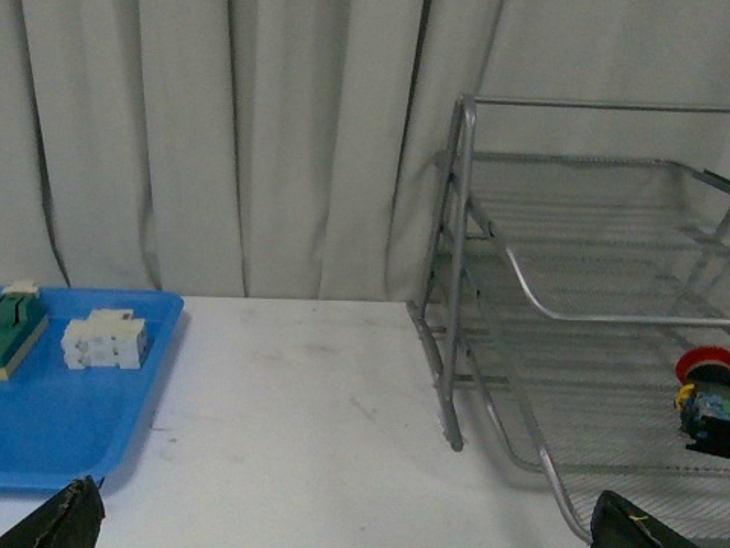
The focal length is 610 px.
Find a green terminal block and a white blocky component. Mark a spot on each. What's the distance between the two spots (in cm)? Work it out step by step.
Green terminal block: at (17, 322), depth ≈ 62.1 cm
White blocky component: at (108, 337), depth ≈ 58.6 cm
Offset across the image ≈ 10.6 cm
Depth offset = 62.1 - 58.6 = 3.5 cm
Total distance = √(offset across the image² + depth offset²) = √(10.6² + 3.5²) = 11.2 cm
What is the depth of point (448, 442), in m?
0.52
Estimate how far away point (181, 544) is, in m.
0.42
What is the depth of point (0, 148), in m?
0.65
